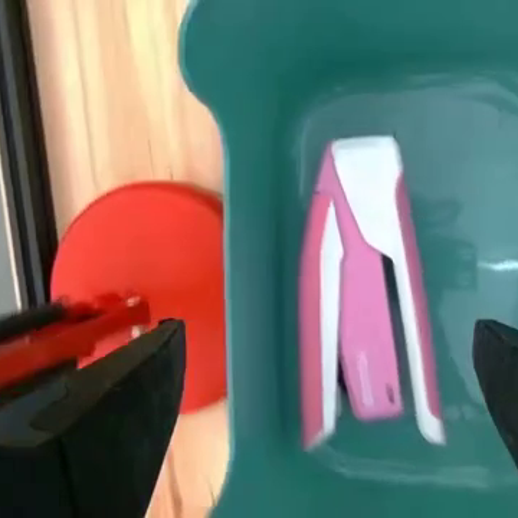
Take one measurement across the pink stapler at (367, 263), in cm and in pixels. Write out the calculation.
Real span ≈ 14.6 cm
Edges: (363, 137), (372, 419)
Span in the image = √((372 - 363)² + (419 - 137)²) = 282 px
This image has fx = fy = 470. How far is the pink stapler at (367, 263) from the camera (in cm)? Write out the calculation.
Depth = focal length · real span / span in the image = 470 · 14.6 / 282 = 24.3 cm
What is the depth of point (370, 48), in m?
0.226
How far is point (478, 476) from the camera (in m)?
0.266
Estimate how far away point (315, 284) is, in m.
0.238
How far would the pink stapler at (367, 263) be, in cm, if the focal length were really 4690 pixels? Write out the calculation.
Depth = focal length · real span / span in the image = 4690 · 14.6 / 282 = 242.8 cm
